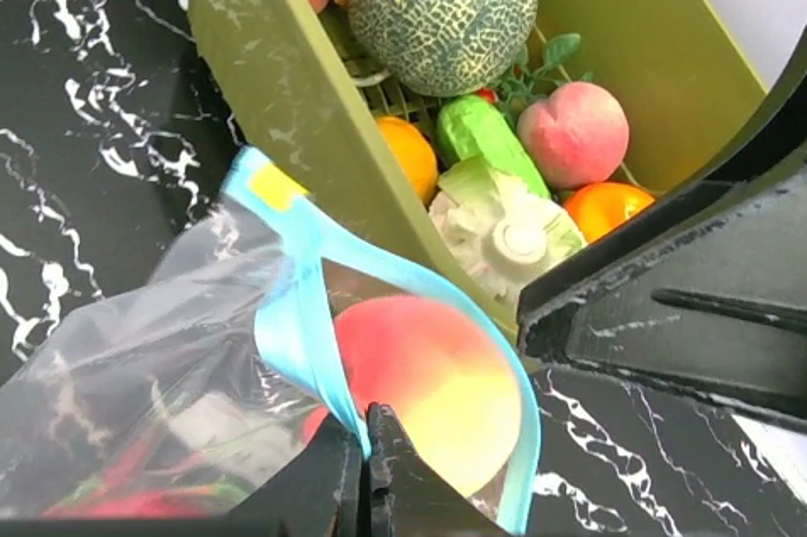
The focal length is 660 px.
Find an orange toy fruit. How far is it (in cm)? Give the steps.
Location: (411, 148)
Edge pixels: (393, 117), (435, 189)
Size in the image = sqrt((435 - 393)**2 + (189 - 117)**2) = 83 px
True size ~ 5.2 cm
Depth = focal length * true size / size in the image = 660 * 5.2 / 83 = 41.3 cm
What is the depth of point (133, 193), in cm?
41.1
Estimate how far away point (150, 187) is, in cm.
41.6
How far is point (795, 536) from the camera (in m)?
0.510
